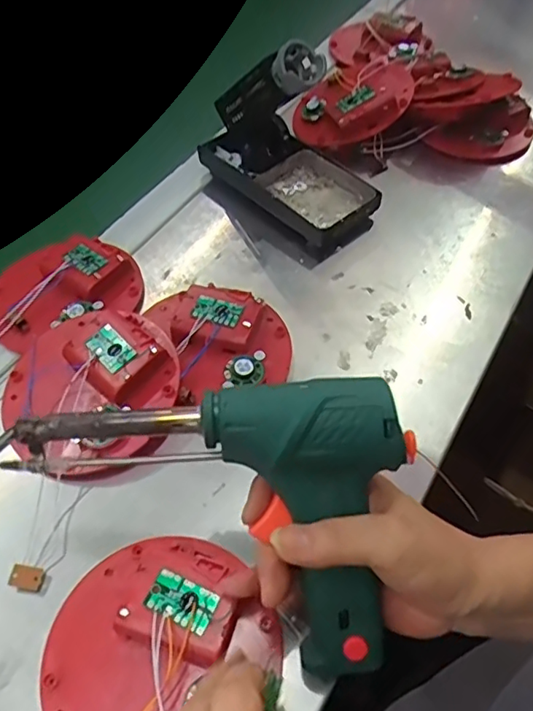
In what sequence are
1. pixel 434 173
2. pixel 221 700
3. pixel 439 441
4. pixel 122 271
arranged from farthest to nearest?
1. pixel 434 173
2. pixel 122 271
3. pixel 439 441
4. pixel 221 700

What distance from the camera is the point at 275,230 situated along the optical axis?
1.740 feet

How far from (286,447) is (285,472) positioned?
13mm

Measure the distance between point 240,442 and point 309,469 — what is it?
1.30 inches

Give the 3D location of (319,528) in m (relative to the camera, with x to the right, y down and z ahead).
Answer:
(0.024, 0.077, 0.255)

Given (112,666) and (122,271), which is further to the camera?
(122,271)

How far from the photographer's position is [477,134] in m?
0.590

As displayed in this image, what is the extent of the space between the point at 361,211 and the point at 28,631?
15.70 inches

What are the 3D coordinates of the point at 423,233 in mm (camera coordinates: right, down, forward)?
(142, -110, 520)

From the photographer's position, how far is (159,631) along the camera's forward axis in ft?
0.964

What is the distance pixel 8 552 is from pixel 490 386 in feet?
2.827

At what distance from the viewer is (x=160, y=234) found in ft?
1.701

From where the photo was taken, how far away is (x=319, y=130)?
1.973 feet

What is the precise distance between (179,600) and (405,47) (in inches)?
27.34

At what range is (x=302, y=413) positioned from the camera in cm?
25.1

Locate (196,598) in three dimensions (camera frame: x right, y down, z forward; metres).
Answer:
(-0.037, 0.128, 0.303)

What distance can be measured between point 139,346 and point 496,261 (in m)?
0.312

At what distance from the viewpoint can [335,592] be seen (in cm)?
27.3

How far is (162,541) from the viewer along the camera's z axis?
0.332 metres

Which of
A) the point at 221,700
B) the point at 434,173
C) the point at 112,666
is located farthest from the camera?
the point at 434,173

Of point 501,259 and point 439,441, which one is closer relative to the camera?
point 439,441

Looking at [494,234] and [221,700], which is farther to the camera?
[494,234]

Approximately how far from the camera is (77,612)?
0.316 m
